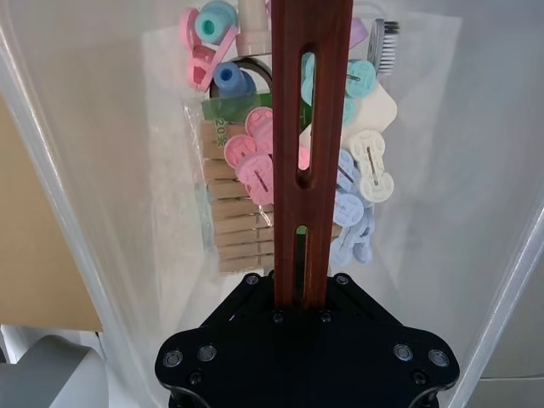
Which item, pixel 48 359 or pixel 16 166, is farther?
pixel 48 359

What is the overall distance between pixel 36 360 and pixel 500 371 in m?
1.37

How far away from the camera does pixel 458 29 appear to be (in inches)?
11.98

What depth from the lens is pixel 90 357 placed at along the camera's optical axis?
0.54m

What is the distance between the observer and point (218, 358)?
10.8 centimetres

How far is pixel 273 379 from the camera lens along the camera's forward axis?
101mm

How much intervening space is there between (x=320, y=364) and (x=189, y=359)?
42 mm

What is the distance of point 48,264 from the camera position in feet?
1.50

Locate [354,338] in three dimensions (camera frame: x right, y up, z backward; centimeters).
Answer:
(2.9, -4.6, -11.4)

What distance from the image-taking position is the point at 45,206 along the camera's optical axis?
428 mm

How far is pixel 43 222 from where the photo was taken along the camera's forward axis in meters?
0.44

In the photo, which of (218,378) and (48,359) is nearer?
(218,378)

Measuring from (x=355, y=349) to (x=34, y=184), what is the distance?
45.5 centimetres

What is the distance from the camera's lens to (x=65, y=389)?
1.605 feet

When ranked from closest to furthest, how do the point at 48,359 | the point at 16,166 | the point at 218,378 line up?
the point at 218,378 → the point at 16,166 → the point at 48,359

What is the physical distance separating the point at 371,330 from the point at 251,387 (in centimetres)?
4.6

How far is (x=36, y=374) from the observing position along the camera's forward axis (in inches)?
19.52

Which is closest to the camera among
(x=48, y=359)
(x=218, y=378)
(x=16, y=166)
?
(x=218, y=378)

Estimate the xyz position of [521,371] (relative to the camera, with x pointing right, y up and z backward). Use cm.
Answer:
(87.5, -58.4, -115.3)

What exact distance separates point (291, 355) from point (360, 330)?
0.088ft

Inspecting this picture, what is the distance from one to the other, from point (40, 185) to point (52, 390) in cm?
30.3

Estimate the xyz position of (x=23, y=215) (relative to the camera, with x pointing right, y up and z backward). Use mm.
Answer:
(-324, -14, -433)
